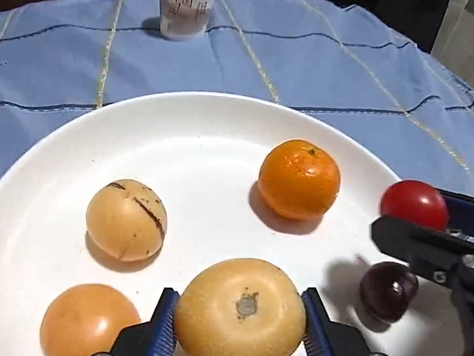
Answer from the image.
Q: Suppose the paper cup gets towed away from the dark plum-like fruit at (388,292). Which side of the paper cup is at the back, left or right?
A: Right
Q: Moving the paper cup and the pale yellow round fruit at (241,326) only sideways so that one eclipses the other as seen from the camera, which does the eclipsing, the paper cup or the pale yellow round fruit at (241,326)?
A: The pale yellow round fruit
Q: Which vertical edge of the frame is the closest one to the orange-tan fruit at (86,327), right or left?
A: Left
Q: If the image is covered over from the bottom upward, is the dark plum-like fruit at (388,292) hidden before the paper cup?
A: Yes
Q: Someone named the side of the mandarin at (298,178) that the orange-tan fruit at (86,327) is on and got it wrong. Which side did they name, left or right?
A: Right
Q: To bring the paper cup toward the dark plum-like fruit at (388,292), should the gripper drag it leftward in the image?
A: No
